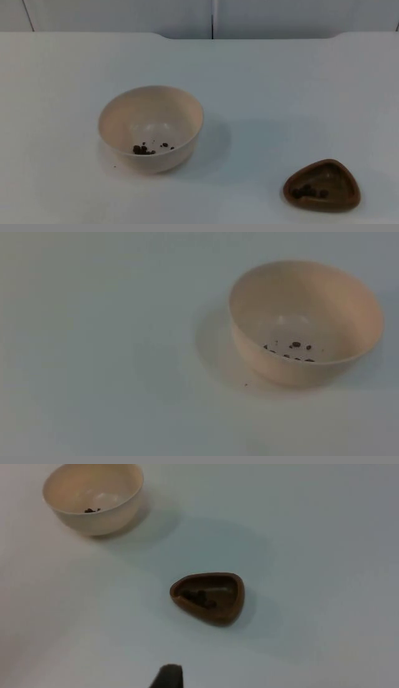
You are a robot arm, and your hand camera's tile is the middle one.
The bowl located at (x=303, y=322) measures 14.3 centimeters across.
